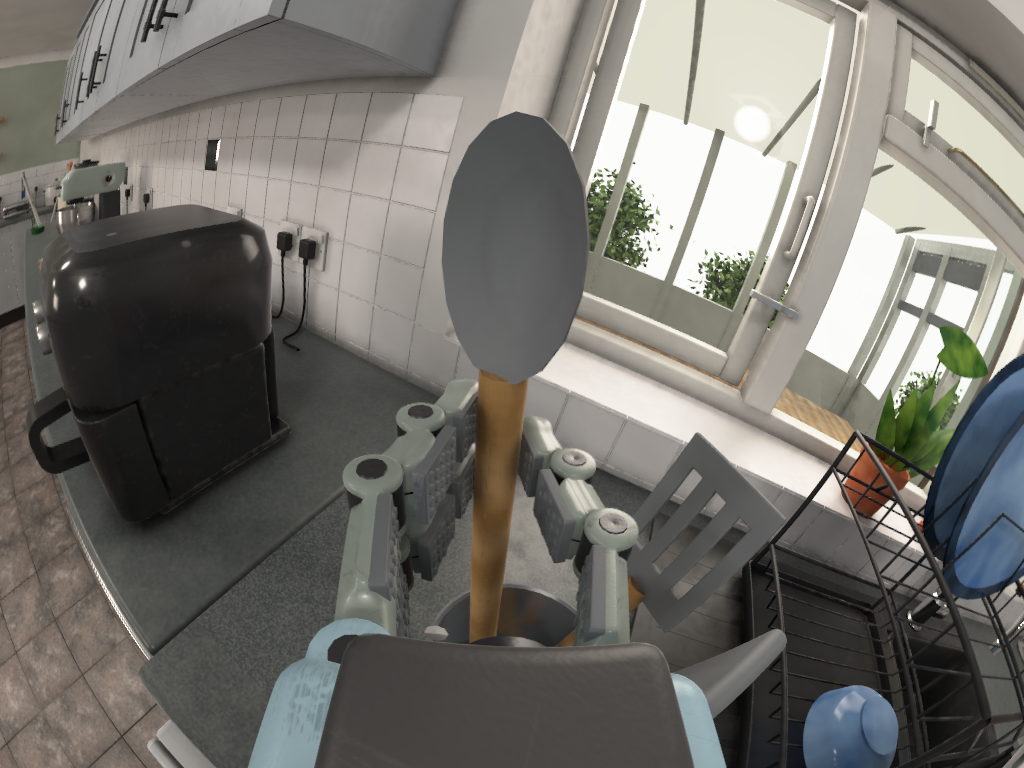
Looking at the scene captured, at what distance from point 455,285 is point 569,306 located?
43 mm

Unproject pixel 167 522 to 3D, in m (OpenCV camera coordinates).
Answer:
(-0.408, 0.164, 0.319)

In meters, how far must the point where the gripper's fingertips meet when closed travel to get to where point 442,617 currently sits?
0.14

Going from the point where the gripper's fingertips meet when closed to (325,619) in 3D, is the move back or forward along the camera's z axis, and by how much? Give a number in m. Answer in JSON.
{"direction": "forward", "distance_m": 0.169}

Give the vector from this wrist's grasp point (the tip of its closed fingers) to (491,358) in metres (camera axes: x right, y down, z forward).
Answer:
(-0.001, -0.031, -0.020)

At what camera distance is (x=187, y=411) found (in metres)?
0.32

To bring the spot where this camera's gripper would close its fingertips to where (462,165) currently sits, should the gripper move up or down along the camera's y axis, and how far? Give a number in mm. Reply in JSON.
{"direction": "up", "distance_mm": 88}

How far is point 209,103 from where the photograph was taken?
70.6cm

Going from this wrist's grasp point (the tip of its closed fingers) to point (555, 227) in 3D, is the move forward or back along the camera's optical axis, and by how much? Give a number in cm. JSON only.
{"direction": "back", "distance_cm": 4.1}

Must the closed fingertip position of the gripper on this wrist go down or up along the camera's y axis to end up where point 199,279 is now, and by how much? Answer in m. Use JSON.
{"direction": "up", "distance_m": 0.122}

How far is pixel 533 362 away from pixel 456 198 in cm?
5.6

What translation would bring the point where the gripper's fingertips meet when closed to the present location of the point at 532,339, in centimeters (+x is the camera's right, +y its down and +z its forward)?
(1.1, -3.6, -2.8)

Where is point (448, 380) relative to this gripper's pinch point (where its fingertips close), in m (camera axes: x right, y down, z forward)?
(-0.109, -0.029, 0.560)

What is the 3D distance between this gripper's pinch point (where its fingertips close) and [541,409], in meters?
0.51

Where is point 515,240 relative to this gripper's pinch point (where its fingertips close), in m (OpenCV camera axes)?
(0.006, -0.066, -0.030)

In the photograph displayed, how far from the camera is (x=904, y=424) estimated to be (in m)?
0.44

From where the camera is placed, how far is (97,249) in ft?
0.62

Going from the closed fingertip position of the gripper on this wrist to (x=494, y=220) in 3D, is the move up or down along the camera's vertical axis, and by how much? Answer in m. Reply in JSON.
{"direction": "up", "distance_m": 0.073}

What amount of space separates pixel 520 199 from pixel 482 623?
199 mm

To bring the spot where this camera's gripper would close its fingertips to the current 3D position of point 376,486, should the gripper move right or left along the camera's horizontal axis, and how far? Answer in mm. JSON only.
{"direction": "left", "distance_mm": 25}
